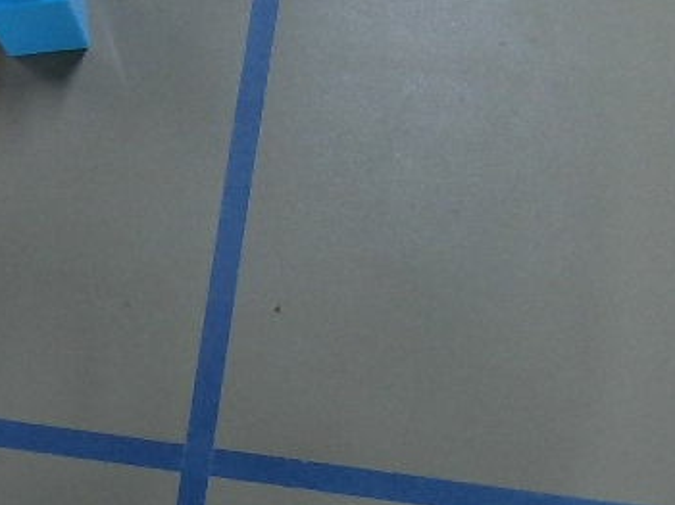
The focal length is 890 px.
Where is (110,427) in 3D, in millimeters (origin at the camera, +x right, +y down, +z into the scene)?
(-80, 62, 307)

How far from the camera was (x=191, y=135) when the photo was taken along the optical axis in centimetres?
33.1

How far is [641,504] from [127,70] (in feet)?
0.79

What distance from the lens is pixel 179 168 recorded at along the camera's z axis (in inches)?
12.91

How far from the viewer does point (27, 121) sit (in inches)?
12.88

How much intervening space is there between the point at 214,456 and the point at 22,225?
0.362 ft

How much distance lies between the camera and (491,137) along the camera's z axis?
0.34 metres

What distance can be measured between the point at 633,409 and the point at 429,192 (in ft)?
0.34

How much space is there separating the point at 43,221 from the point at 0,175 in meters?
0.02

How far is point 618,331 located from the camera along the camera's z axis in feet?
1.08

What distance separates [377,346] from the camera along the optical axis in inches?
12.61

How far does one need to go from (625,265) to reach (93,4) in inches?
8.65

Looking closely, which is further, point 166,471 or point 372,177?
point 372,177

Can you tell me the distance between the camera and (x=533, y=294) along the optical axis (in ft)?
1.08

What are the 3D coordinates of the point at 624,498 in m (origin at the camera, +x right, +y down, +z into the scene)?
(0.099, 0.086, 0.316)

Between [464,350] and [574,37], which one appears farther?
[574,37]

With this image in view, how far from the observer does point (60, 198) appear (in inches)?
12.68

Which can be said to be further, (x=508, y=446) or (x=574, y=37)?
(x=574, y=37)

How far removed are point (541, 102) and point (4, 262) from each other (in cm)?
20.6

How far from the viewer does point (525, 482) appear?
315 millimetres

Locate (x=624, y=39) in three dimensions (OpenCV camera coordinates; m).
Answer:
(0.105, -0.079, 0.351)
